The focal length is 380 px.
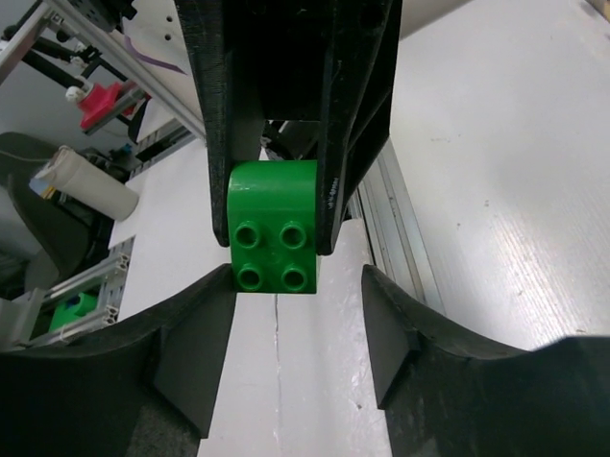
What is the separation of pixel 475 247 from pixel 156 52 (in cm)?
42.8

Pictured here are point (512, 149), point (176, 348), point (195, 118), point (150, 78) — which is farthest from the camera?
point (195, 118)

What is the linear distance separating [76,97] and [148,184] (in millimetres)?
610

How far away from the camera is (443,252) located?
43.5 centimetres

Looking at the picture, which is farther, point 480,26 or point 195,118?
point 195,118

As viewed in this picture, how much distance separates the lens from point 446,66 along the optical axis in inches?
22.74

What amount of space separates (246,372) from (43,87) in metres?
2.459

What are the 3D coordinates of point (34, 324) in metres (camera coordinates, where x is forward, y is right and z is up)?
(0.830, -0.593, -0.209)

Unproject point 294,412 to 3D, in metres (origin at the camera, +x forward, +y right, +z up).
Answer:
(0.438, -0.012, -0.213)

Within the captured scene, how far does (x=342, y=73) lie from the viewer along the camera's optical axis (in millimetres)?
127

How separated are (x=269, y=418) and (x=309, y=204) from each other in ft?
1.315

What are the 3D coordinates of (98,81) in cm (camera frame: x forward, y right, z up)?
(165.4, -90.8, 64.9)

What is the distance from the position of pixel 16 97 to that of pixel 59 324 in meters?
2.102

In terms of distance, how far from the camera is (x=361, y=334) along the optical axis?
435 millimetres

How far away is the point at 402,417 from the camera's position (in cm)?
8.2

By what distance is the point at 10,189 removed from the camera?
1582mm

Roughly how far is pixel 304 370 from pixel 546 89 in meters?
0.463

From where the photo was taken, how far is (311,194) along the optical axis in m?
0.133

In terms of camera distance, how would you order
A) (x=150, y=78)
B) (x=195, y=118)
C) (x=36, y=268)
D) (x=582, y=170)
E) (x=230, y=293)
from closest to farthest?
(x=230, y=293)
(x=582, y=170)
(x=150, y=78)
(x=195, y=118)
(x=36, y=268)

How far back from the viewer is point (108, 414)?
61 millimetres

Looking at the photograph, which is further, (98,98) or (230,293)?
(98,98)

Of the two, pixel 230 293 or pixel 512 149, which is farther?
pixel 512 149

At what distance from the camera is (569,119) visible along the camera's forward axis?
1.406 ft
